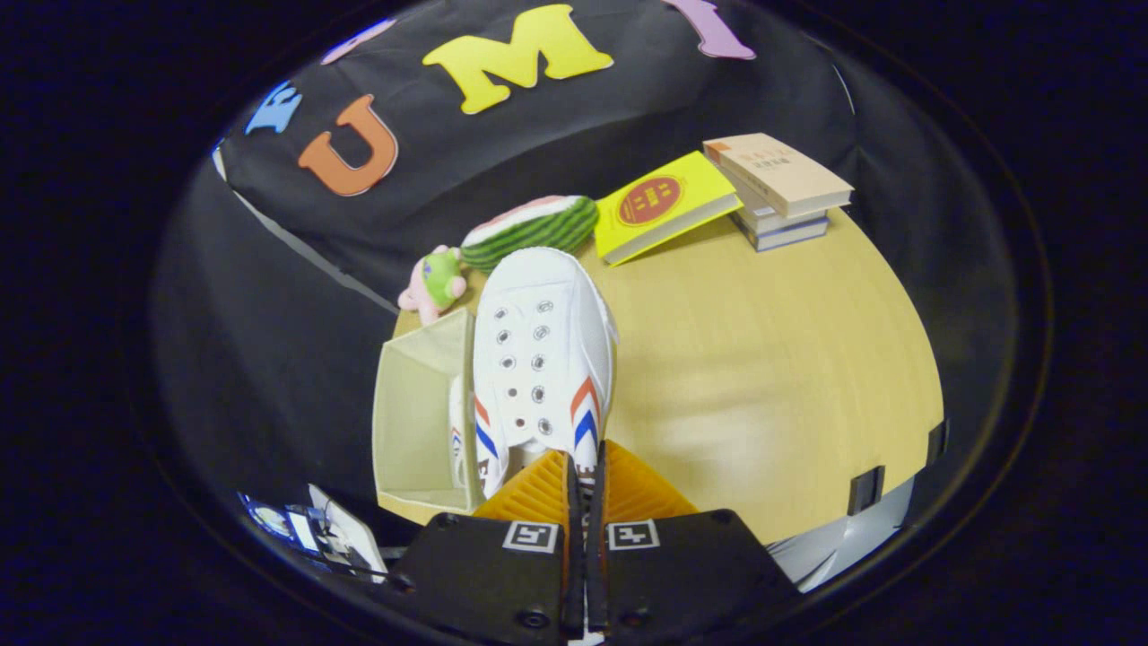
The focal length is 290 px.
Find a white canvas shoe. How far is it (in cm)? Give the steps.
Position in the image: (543, 321)
Opposite edges: (473, 372), (614, 372)
Size in the image = 614 − 473 = 141 px
Physical size ≈ 7.9 cm
Depth = focal length × physical size / size in the image = 290 × 7.9 / 141 = 16.2 cm
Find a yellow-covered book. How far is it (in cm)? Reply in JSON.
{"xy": [679, 196], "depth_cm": 42.3}
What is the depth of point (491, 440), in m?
0.13
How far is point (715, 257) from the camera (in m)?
0.46
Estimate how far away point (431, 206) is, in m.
0.67
